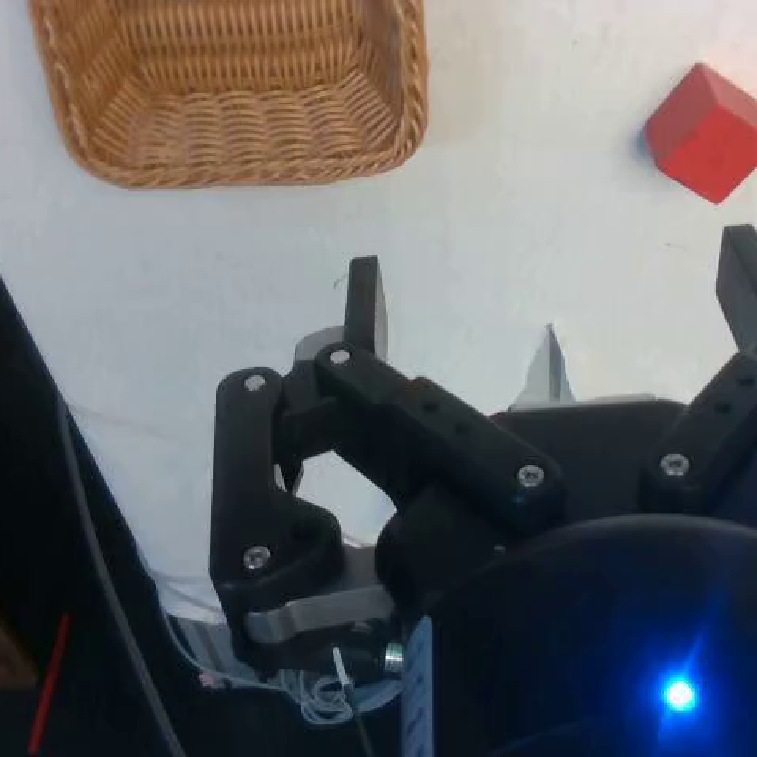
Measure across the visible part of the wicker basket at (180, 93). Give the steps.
Physical size ≈ 19.0 cm
Opposite edges: (51, 93), (425, 93)
Apparent size = 425 - 51 = 374 px
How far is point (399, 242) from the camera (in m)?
0.64
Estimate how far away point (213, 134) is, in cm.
54.2
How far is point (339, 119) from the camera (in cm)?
54.2
